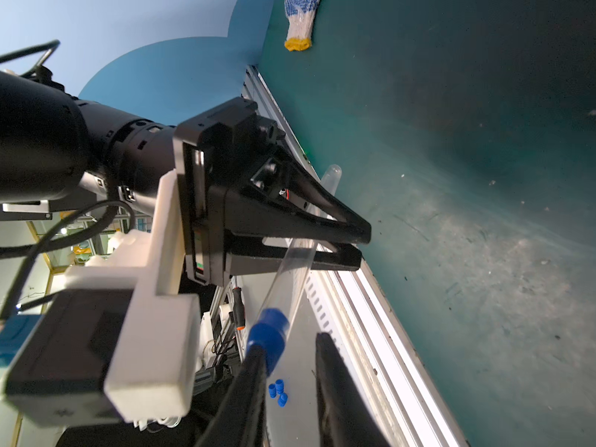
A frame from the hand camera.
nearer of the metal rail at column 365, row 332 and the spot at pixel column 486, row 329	the spot at pixel column 486, row 329
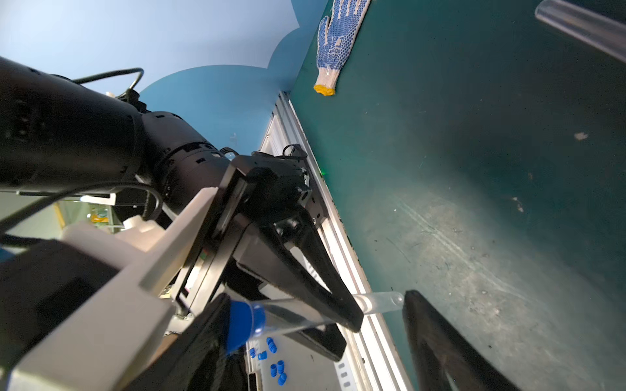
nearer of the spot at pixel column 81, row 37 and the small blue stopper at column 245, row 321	the small blue stopper at column 245, row 321
